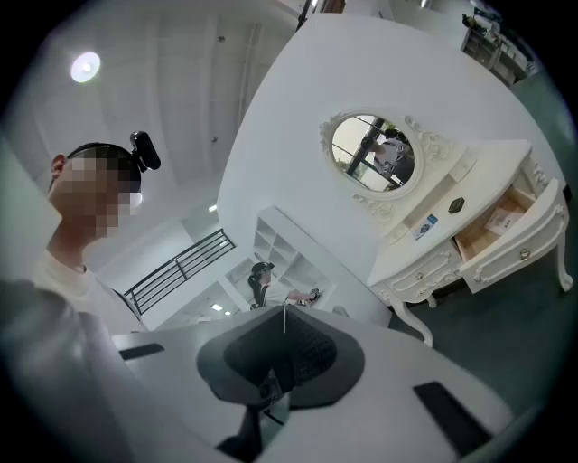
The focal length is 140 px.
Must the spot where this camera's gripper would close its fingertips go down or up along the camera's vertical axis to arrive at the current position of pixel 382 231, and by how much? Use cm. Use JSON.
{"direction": "up", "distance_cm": 8.3}

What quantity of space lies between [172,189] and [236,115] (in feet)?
10.11

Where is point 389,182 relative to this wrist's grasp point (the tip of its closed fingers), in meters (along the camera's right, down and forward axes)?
(0.674, -0.404, 0.624)

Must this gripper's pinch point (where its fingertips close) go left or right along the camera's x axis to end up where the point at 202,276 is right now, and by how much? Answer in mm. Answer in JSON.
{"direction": "left", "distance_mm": 1912}

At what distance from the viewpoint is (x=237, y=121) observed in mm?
3526

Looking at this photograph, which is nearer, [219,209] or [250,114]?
[250,114]

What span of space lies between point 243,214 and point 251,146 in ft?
3.91

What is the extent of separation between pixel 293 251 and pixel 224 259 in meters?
2.33

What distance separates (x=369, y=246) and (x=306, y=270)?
78.3 centimetres

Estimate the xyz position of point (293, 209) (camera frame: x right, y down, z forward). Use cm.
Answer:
(7.5, -29.0, 144.9)

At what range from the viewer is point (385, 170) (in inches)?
28.18

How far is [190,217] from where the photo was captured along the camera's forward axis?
392.9 centimetres

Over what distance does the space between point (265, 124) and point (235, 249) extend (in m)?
2.87

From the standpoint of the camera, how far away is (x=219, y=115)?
3.04 m

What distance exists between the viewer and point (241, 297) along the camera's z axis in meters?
2.75

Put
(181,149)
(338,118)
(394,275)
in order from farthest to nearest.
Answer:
(181,149) → (338,118) → (394,275)

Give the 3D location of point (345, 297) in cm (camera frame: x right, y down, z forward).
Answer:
(55.8, 58.0, 118.4)

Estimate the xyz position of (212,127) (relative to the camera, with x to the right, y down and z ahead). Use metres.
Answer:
(-2.231, -3.284, 3.157)

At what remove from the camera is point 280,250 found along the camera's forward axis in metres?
1.58

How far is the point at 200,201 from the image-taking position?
430.3 centimetres

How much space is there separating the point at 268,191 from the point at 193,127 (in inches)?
147.32

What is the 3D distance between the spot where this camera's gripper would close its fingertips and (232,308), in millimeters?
3824

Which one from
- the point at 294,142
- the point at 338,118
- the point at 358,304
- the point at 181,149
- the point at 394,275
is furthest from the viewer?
the point at 181,149

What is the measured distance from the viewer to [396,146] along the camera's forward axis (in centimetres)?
58.9

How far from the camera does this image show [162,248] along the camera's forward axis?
10.302 ft

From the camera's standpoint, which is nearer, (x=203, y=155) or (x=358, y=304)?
(x=358, y=304)

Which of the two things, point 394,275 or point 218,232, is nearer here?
point 394,275
